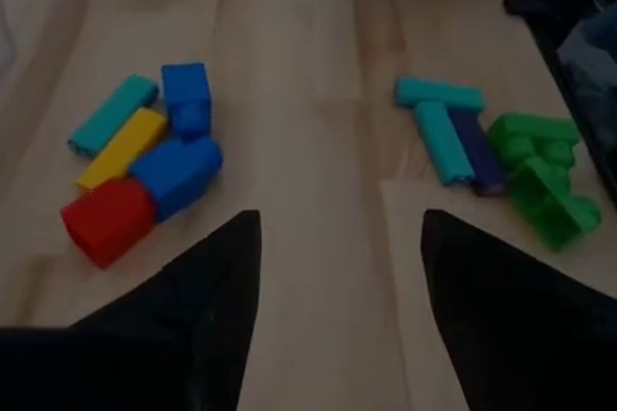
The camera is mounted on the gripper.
Would a 8cm advance of the TCP along its approach vector fall short of the red block at [110, 216]?
A. Yes
B. No
Answer:
A.
Could you tell me how far to the left or right the red block at [110, 216] is from the fingers?
A. right by 12.3cm
B. left by 12.3cm
Answer:
B.
